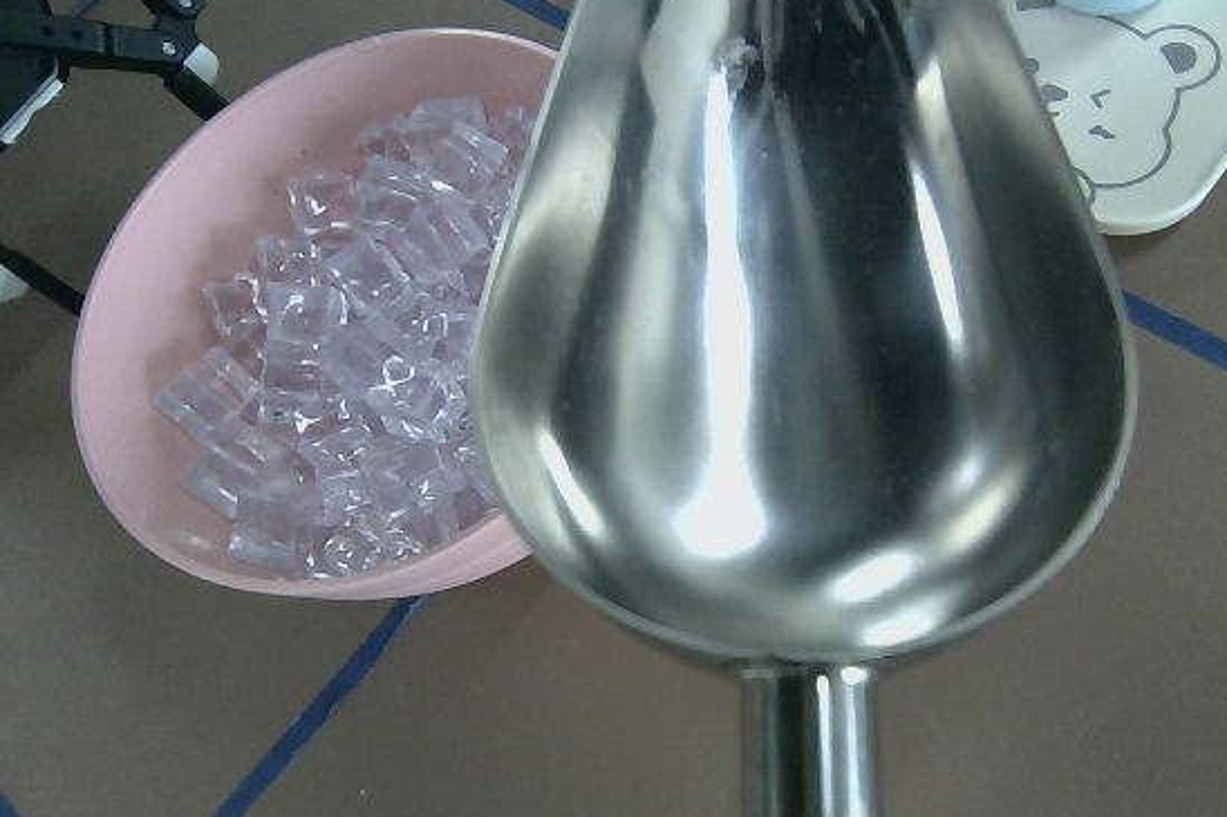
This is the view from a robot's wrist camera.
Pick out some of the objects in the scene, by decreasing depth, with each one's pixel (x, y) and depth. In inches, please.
clear ice cube: [323, 200], 15.2 in
clear ice cube: [236, 305], 15.0 in
clear ice cube: [278, 260], 14.8 in
clear ice cube: [388, 189], 14.7 in
clear ice cube: [471, 110], 14.6 in
clear ice cube: [516, 124], 14.5 in
clear ice cube: [366, 269], 14.4 in
clear ice cube: [469, 160], 14.4 in
clear ice cube: [298, 314], 14.4 in
pink bowl: [144, 318], 14.3 in
clear ice cube: [195, 399], 14.2 in
clear ice cube: [292, 395], 14.1 in
clear ice cube: [216, 477], 13.7 in
clear ice cube: [274, 529], 13.2 in
clear ice cube: [352, 547], 12.8 in

